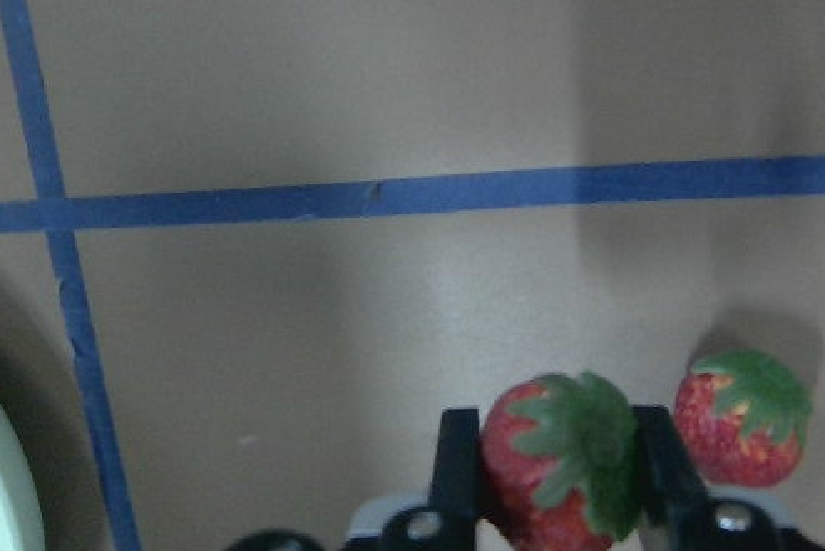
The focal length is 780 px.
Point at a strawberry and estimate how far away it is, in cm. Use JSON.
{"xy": [740, 416], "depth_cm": 17.4}
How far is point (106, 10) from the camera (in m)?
0.21
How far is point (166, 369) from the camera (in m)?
0.23
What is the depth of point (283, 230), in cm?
21.6
